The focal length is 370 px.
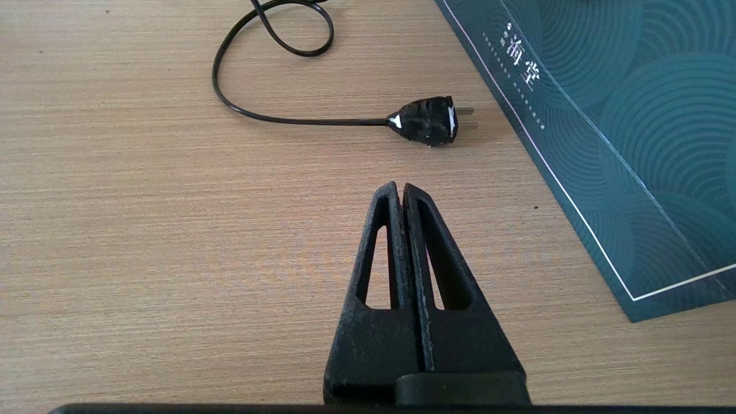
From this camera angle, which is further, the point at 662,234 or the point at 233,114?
the point at 233,114

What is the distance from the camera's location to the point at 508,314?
20.6 centimetres

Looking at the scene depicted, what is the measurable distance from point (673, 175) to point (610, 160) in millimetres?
32

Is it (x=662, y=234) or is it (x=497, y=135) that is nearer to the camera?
(x=662, y=234)

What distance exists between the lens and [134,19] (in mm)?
276

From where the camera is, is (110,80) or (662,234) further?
(110,80)

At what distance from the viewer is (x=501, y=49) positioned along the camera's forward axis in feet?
0.777

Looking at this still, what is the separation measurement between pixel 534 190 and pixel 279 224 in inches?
6.35

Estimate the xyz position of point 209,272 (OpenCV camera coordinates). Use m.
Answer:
(-0.089, 0.035, 0.205)

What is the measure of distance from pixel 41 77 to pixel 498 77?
0.312 m

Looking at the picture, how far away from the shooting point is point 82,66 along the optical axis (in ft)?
0.841

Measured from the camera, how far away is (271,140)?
0.793 feet

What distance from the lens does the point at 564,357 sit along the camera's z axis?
0.197 metres

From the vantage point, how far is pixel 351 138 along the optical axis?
0.804 ft

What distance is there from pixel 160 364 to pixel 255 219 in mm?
88

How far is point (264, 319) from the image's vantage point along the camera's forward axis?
0.195 m

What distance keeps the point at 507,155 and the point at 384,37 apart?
0.127 metres

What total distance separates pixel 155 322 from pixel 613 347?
0.808 ft

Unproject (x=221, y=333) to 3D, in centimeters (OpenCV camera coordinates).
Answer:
(-7.7, 6.5, 19.1)

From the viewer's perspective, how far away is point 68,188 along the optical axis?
222mm

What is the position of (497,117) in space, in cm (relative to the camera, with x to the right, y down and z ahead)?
(8.9, -6.4, 25.9)
